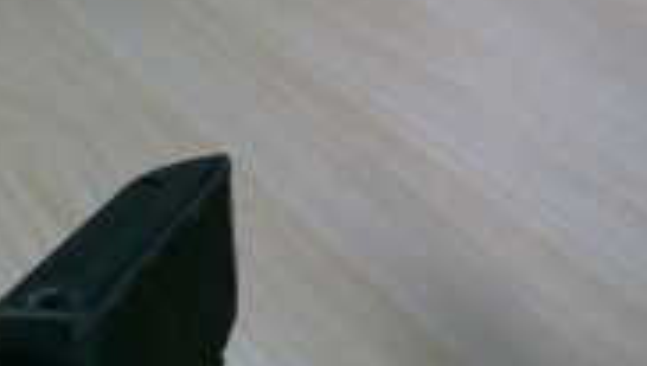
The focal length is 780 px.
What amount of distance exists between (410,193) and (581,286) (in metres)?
0.041

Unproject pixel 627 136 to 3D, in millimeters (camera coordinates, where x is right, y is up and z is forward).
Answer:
(59, 9, 144)

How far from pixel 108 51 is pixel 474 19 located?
4.32 inches

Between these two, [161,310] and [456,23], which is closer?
[161,310]

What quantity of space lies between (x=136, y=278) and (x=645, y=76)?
116 millimetres

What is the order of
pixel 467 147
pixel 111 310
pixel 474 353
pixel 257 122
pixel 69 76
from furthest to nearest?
pixel 69 76 > pixel 257 122 > pixel 467 147 > pixel 474 353 > pixel 111 310

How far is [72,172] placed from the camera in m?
0.209

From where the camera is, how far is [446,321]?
142mm

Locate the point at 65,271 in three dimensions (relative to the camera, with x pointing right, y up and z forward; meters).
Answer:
(-0.022, -0.008, 0.072)

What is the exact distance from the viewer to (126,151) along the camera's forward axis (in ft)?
0.672

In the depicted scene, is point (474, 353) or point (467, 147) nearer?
point (474, 353)

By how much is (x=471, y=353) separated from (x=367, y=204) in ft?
0.133

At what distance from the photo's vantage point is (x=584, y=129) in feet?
0.489

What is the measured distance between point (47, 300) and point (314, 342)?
0.290 ft

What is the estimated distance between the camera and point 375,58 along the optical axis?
0.602 ft

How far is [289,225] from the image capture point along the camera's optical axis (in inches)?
6.67

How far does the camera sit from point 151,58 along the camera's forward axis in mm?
220

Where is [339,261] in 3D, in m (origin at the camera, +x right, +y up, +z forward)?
(0.004, -0.016, 0.159)

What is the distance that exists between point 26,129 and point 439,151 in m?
0.124

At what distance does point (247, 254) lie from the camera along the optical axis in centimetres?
17.1

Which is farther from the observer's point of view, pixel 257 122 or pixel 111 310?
pixel 257 122

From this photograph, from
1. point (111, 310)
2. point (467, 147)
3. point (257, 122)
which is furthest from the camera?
point (257, 122)

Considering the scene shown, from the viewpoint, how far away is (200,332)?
0.287 feet
